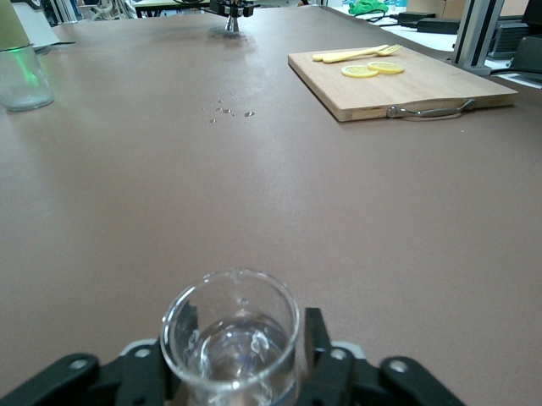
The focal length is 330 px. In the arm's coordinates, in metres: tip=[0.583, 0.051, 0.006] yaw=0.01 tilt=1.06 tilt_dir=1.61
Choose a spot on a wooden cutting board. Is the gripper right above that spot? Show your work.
Wooden cutting board: at (406, 85)
Going straight down, the gripper lands at: (251, 323)
Error right in the image ≈ 0.203 m
Error up in the image ≈ 0.363 m
Image right, in the arm's axes = (cos(yaw), sin(yaw)) = (cos(0.01), sin(0.01)) = (1.000, 0.010)
Image up, in the arm's axes = (-sin(yaw), cos(yaw)) = (-0.010, 1.000)
Move = error right · image right + error up · image up = 0.203 · (1.000, 0.010) + 0.363 · (-0.010, 1.000) = (0.199, 0.365) m
Target = tip + move = (0.583, 0.051) + (0.199, 0.365) = (0.782, 0.416) m
Length of the move = √(0.199² + 0.365²) = 0.416 m
Lined up (within 0.02 m)? 0.416 ≥ 0.02, so no
